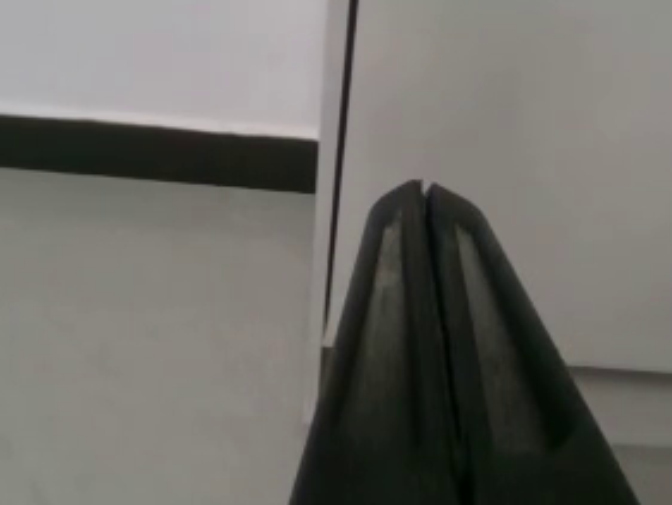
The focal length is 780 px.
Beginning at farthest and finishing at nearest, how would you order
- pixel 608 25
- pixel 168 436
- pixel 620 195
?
pixel 168 436
pixel 620 195
pixel 608 25

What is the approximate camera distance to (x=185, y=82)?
51.0cm

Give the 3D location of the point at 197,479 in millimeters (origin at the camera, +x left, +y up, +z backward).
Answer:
(79, -131, -454)

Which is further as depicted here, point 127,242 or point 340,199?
point 127,242

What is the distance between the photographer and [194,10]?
0.470 meters

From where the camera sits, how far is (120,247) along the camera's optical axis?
21.21 inches

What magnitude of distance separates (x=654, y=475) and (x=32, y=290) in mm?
414

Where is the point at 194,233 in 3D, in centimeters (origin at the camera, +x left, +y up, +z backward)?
(9.8, 1.4, -54.8)

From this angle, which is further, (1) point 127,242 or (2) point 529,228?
(1) point 127,242

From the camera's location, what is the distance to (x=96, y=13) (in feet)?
1.561

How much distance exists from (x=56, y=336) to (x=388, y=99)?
12.68 inches

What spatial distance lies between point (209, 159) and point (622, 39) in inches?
14.01

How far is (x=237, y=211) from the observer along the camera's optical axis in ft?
1.834

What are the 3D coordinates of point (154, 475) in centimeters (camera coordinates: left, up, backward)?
(10.4, -12.8, -45.4)

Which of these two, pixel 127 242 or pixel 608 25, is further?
pixel 127 242

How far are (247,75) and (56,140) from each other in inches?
5.75

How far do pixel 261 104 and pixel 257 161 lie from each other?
0.046m

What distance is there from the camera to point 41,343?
496 millimetres

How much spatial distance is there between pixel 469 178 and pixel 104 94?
31.4 centimetres

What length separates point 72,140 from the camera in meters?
0.542

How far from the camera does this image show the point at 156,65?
1.647 ft

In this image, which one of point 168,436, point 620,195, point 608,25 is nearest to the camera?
point 608,25

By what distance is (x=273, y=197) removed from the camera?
1.854 feet
